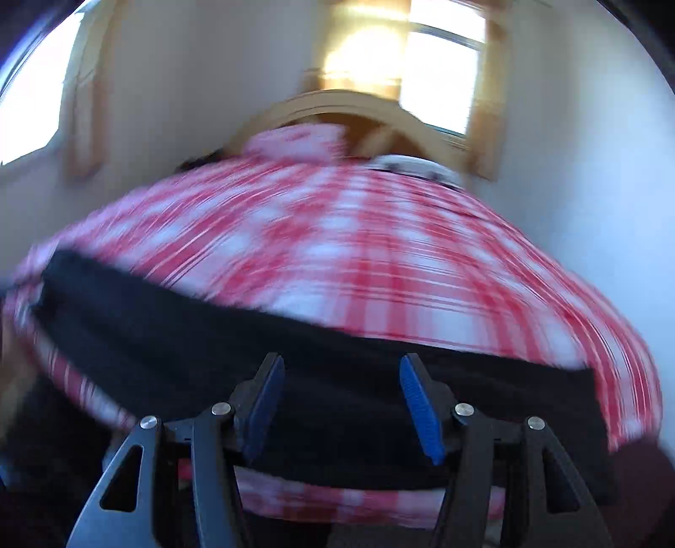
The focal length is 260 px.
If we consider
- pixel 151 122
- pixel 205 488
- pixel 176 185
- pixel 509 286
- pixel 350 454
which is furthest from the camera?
pixel 151 122

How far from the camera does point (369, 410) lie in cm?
17.3

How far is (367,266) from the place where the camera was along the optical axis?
13.93 inches

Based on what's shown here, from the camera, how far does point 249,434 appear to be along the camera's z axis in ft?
0.219

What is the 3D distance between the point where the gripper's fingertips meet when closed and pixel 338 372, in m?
0.075

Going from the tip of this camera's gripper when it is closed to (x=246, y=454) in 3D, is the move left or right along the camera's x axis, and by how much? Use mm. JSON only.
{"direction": "left", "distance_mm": 28}

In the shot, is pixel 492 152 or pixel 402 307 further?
pixel 492 152

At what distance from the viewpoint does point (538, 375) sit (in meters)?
0.195

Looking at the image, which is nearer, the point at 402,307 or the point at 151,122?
the point at 402,307

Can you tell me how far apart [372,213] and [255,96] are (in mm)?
1665

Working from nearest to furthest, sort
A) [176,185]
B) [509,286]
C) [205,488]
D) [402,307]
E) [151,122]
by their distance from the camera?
1. [205,488]
2. [402,307]
3. [509,286]
4. [176,185]
5. [151,122]

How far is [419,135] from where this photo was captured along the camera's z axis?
1519mm

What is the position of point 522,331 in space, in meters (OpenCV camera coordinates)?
(0.217, 0.049, 0.251)

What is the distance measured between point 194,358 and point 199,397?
40mm

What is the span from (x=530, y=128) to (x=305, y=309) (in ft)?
7.653

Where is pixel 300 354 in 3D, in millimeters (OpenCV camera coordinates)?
(-33, 54, 209)

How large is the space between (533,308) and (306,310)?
0.308 m

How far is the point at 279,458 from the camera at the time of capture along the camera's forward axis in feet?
0.474

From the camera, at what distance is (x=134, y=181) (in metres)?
1.250

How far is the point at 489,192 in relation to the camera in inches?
67.09

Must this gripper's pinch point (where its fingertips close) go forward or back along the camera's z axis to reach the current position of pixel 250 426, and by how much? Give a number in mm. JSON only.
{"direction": "back", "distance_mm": 61}

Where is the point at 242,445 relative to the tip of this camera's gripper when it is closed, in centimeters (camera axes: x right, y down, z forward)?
(-2.9, 0.8, -6.8)

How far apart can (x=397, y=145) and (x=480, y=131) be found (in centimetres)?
64.6

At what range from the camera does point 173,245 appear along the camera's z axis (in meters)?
0.380

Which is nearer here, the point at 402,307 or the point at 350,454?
the point at 350,454

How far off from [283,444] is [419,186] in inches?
47.32

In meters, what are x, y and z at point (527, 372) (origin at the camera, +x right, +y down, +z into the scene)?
(0.186, 0.082, 0.198)
